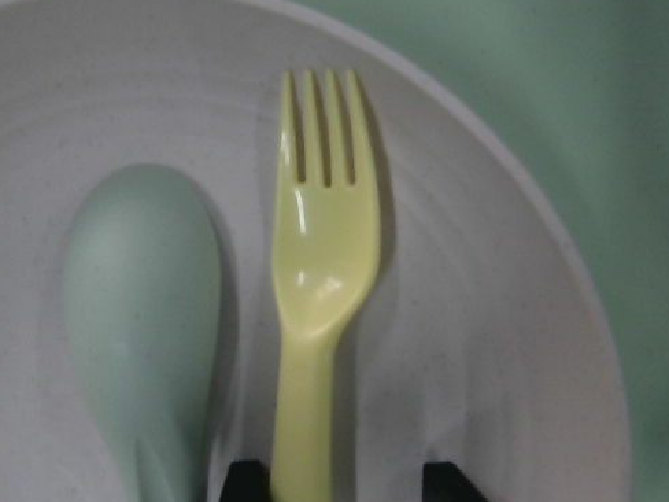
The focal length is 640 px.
real distance the surface at (x=594, y=225) to the surface at (x=198, y=147): 9 cm
the surface at (x=221, y=410) depth from viewpoint: 15 cm
depth of the surface at (x=198, y=147): 14 cm
farther one between the surface at (x=594, y=225) and the surface at (x=529, y=203): The surface at (x=594, y=225)
Euclidean distance the surface at (x=221, y=410) to the surface at (x=529, y=203): 8 cm
estimated depth of the surface at (x=77, y=283): 14 cm
range to the surface at (x=365, y=461): 15 cm
